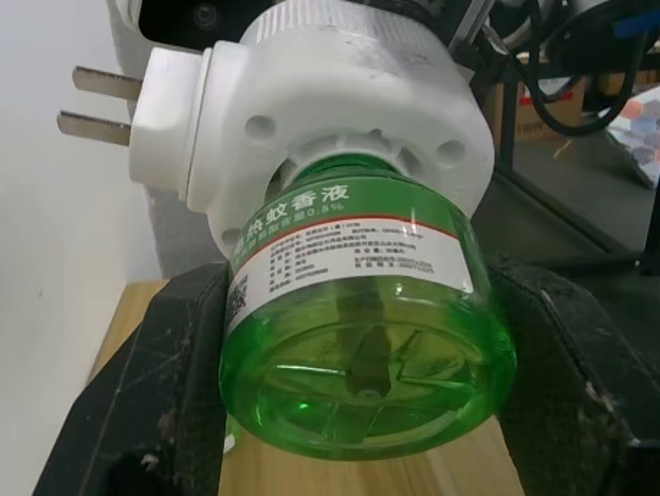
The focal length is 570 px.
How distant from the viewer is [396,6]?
15.6 cm

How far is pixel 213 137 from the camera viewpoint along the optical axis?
109 mm

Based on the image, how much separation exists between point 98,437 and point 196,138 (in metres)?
0.066

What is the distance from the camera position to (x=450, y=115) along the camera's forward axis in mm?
106

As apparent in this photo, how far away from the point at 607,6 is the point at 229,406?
248mm

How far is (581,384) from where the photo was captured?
64mm

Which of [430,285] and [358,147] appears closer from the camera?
[430,285]

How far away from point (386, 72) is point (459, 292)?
0.164 ft

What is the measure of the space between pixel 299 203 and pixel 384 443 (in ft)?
0.130

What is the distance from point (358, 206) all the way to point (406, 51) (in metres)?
0.051

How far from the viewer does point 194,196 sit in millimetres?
116

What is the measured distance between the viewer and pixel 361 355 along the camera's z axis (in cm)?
7.4

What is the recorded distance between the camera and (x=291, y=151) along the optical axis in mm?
106

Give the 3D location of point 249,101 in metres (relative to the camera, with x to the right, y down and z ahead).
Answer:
(-0.015, -0.027, 0.104)

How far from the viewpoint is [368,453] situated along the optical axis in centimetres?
9.1

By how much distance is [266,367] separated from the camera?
7.4 cm

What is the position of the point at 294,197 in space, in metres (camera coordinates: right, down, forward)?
(-0.005, -0.007, 0.085)

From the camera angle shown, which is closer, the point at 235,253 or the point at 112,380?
the point at 112,380

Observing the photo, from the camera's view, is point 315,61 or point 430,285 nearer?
point 430,285

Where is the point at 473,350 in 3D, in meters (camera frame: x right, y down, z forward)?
(0.018, 0.013, 0.074)

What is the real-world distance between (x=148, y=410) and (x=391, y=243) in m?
0.036
